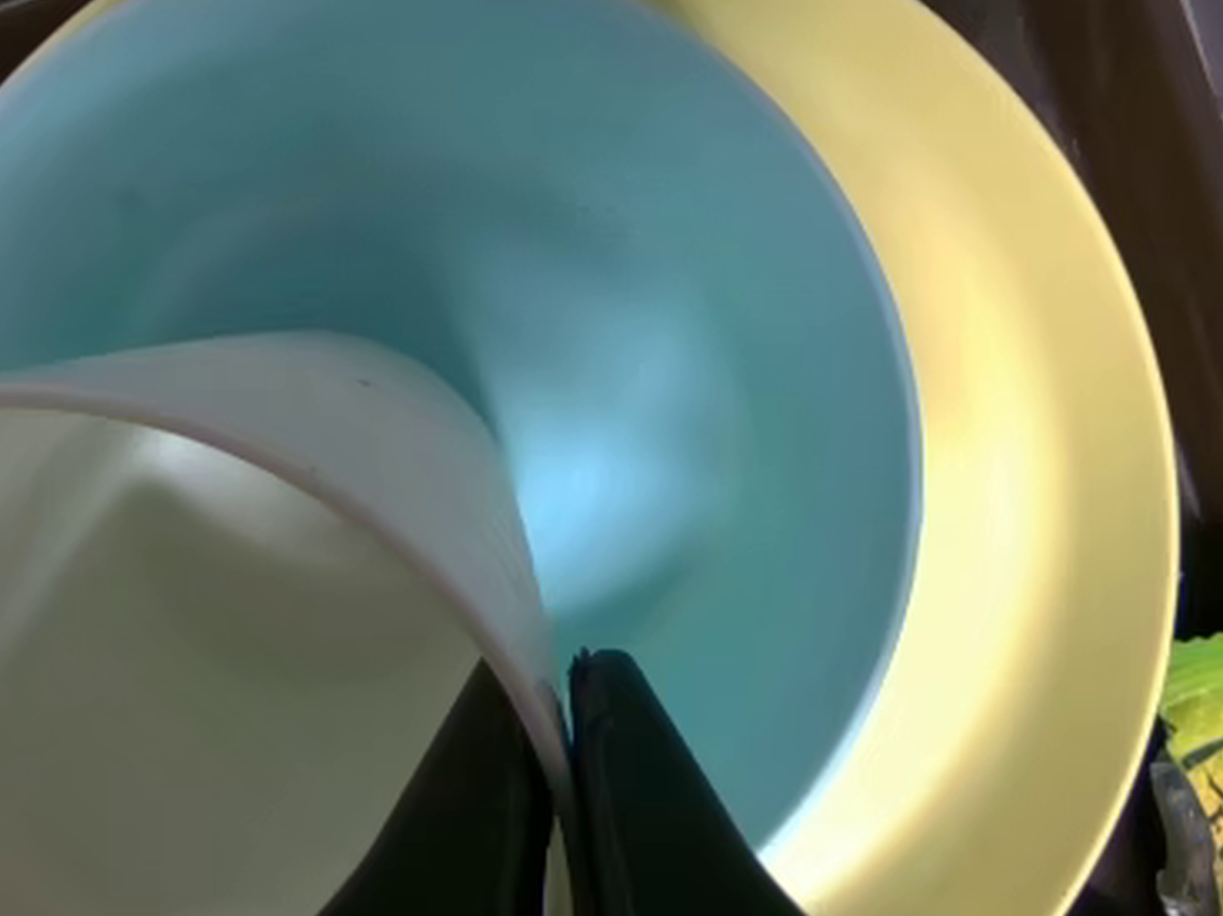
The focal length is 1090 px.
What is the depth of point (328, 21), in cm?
14.1
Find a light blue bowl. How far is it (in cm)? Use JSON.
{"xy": [388, 141], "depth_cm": 15.3}
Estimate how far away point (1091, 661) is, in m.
0.153
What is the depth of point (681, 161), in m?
0.151
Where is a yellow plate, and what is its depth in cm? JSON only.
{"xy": [951, 827], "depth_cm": 15.7}
